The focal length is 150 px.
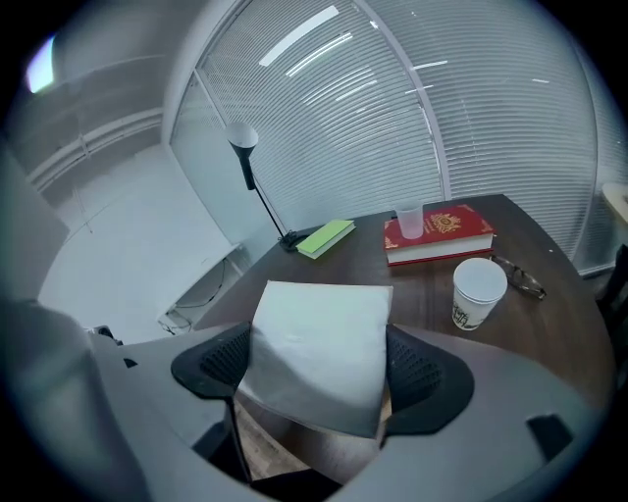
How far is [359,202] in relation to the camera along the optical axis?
751 millimetres

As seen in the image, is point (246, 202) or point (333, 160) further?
point (246, 202)

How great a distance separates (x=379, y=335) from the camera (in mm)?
72

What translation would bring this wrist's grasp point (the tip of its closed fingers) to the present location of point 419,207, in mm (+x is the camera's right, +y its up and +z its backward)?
(235, 152, -171)

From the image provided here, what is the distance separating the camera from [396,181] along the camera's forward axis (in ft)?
1.98

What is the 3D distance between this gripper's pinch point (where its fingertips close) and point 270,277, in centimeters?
51.5

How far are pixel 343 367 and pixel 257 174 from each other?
3.733 feet

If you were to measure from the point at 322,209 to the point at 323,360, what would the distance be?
87.1 centimetres

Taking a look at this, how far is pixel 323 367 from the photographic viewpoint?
2.70 inches

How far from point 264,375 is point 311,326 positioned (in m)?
0.04

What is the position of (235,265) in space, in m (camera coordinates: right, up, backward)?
(-1.018, -0.163, -1.787)

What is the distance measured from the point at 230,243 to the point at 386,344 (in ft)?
6.81

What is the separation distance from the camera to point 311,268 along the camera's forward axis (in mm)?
513

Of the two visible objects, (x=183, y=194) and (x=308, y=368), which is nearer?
(x=308, y=368)

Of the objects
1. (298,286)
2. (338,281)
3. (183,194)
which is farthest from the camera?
(183,194)

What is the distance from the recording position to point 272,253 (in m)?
0.83

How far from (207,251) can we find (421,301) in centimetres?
202.8

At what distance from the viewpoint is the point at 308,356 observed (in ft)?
0.24

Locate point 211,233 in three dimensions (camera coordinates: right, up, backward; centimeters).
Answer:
(-128.6, 23.5, -162.8)

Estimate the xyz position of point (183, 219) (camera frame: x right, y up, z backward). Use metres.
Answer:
(-1.539, 0.393, -1.379)

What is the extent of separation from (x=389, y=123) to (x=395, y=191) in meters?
0.31

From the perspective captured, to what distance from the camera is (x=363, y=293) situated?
0.282 ft

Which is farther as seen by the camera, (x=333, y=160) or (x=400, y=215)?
(x=333, y=160)

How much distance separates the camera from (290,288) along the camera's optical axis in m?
0.10

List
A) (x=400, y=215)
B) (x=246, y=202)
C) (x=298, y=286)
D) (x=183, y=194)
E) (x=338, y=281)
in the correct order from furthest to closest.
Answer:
1. (x=183, y=194)
2. (x=246, y=202)
3. (x=338, y=281)
4. (x=400, y=215)
5. (x=298, y=286)

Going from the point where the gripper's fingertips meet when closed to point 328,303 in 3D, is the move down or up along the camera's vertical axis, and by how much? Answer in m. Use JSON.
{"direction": "up", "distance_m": 0.022}

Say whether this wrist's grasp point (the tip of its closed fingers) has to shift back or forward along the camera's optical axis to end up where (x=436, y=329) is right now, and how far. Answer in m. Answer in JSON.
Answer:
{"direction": "forward", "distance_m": 0.075}
